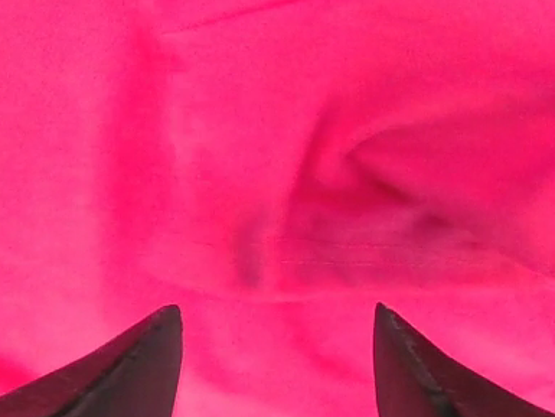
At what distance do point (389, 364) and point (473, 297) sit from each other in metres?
0.12

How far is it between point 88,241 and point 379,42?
4.57 inches

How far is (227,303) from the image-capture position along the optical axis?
208 mm

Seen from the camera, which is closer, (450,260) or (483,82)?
(483,82)

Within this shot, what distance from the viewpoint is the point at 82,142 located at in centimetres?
18.3

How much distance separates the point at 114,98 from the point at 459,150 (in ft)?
0.37

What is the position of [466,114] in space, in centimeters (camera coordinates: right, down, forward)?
(6.3, -3.1, 19.1)

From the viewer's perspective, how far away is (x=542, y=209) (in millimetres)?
188

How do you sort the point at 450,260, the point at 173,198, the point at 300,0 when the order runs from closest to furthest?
1. the point at 300,0
2. the point at 173,198
3. the point at 450,260

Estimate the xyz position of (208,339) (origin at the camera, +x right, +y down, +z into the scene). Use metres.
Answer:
(-0.026, 0.050, 0.212)

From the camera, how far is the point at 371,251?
20.8 cm

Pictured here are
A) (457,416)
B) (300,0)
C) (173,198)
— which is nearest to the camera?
(457,416)

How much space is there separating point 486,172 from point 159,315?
0.392ft

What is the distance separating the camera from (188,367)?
216mm

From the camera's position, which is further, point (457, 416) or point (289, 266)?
point (289, 266)

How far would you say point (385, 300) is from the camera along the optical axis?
0.713ft

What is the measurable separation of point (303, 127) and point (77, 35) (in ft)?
0.24

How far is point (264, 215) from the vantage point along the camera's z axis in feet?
0.65

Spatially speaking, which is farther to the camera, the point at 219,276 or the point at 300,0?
the point at 219,276

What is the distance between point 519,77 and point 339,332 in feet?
0.37

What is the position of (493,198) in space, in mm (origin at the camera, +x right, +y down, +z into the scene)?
(73, -3, 190)

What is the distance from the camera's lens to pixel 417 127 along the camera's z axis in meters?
0.19

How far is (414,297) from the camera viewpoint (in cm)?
21.9
